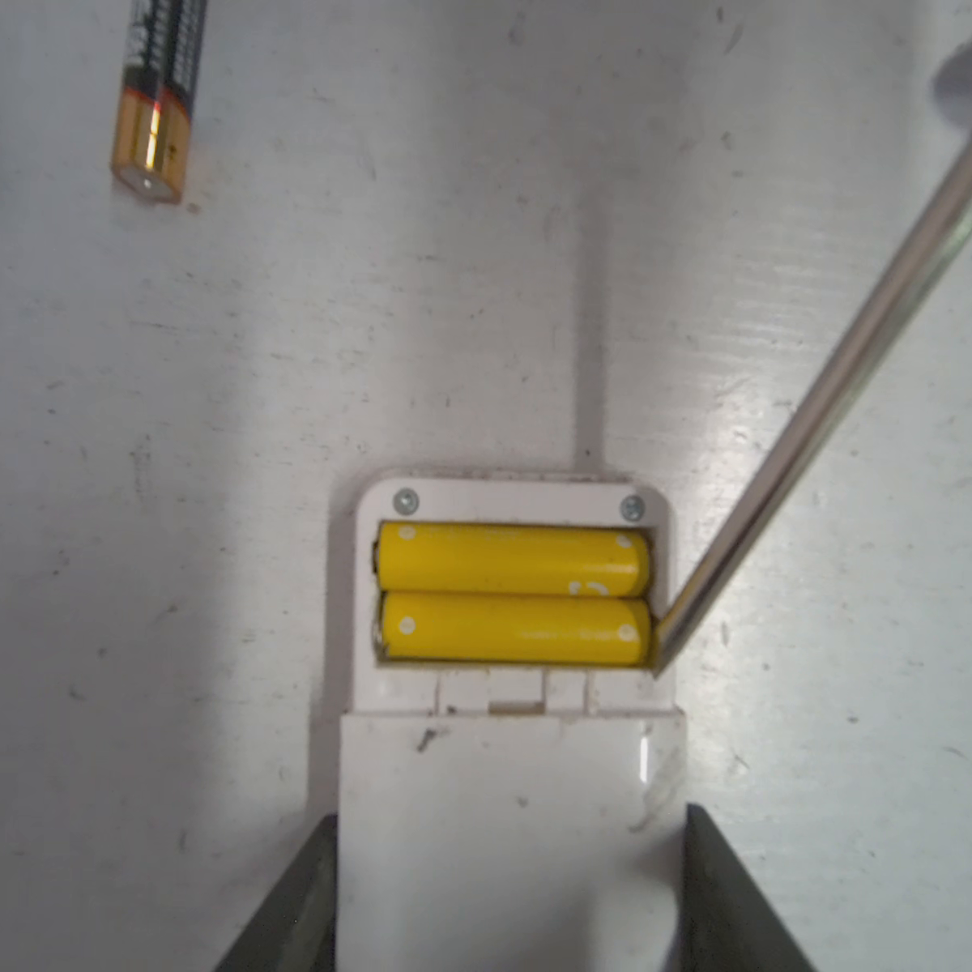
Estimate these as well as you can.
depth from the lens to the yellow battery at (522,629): 0.079m
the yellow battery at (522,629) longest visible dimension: 0.039m
